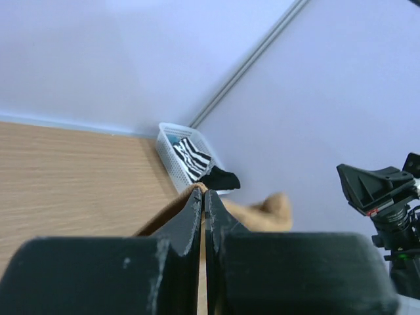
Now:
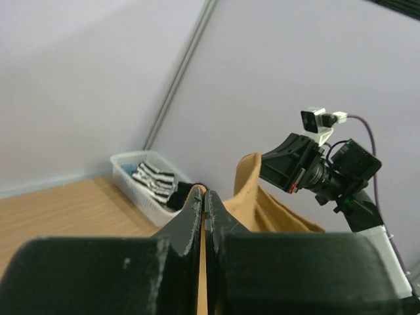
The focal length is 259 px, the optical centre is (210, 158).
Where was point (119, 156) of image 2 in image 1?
[167, 125]
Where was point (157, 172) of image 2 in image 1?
[196, 151]
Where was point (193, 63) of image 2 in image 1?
[262, 60]
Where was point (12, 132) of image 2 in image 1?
[89, 74]
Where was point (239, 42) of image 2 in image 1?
[314, 51]
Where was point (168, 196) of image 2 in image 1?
[199, 176]
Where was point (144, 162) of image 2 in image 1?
[187, 138]
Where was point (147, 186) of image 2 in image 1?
[184, 161]
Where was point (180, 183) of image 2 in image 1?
[214, 167]
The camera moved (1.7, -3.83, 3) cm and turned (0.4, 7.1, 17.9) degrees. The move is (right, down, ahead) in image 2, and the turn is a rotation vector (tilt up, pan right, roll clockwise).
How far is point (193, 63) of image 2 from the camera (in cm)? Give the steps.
Match in image 1: (262, 60)
Lens distortion: small
With the camera's turn undone = (262, 60) rotated by (-0.4, -7.1, -17.9) degrees = (198, 57)
Parallax in y = 57 - 63 = -6 px, too small to triangulate
Depth by eye: about 100.8 cm
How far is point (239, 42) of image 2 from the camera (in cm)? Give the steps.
Match in image 1: (314, 51)
Lens distortion: small
With the camera's turn undone = (314, 51) rotated by (-0.4, -7.1, -17.9) degrees = (243, 36)
Parallax in y = 36 - 42 = -6 px, too small to triangulate
Depth by eye: about 90.5 cm
